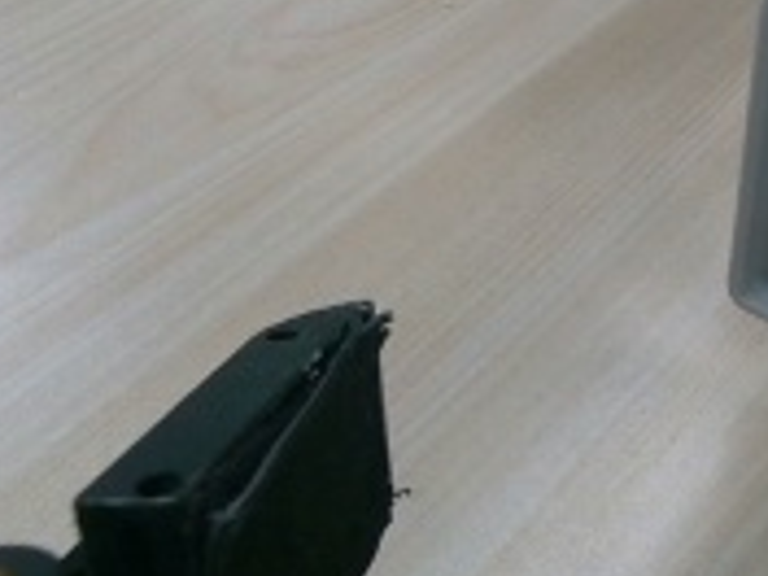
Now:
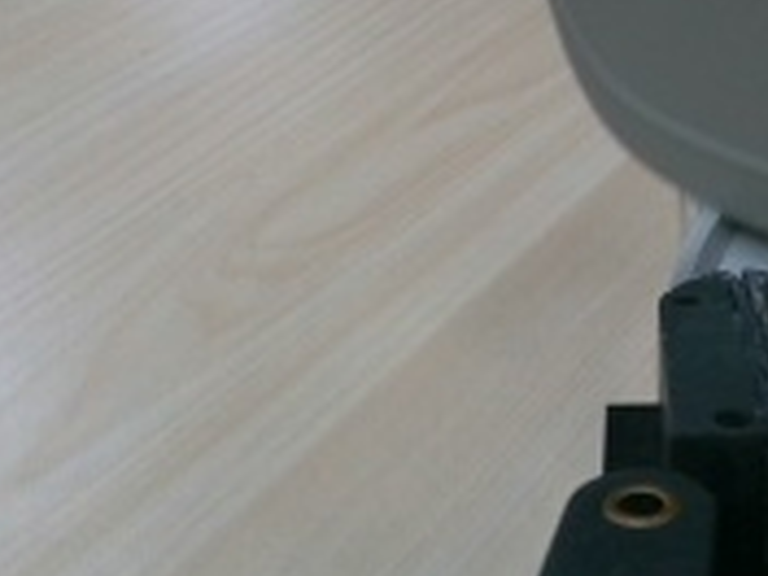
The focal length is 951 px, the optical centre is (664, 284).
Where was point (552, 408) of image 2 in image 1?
[598, 203]
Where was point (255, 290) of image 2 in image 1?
[270, 78]
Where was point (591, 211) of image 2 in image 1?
[642, 13]
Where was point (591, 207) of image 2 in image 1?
[642, 10]
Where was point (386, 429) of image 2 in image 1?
[413, 219]
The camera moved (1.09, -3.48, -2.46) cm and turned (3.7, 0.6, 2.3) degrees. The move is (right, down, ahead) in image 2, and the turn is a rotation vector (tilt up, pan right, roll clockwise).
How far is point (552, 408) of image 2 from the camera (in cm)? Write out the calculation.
Match in image 1: (598, 203)
Lens distortion: small
Corrected for the turn = (598, 203) rotated by (-3.7, -0.6, -2.3) degrees = (586, 267)
Parallax in y = 267 - 408 = -141 px
Pixels from centre = 267 - 284 = -17 px
Depth = (focal length × move down - pixels from centre × move ahead) / parallax = (951 × (-3.48) - (-17) × (-2.46)) / (-141) = (-3309.48 - 41.82) / (-141) = -3351.3 / (-141) = 23.8 cm
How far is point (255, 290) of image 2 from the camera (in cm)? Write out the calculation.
Match in image 1: (270, 78)
Lens distortion: small
Corrected for the turn = (270, 78) rotated by (-3.7, -0.6, -2.3) degrees = (256, 157)
Parallax in y = 157 - 290 = -133 px
Pixels from centre = 157 - 284 = -127 px
Depth = (focal length × move down - pixels from centre × move ahead) / parallax = (951 × (-3.48) - (-127) × (-2.46)) / (-133) = (-3309.48 - 312.42) / (-133) = -3621.9 / (-133) = 27.2 cm
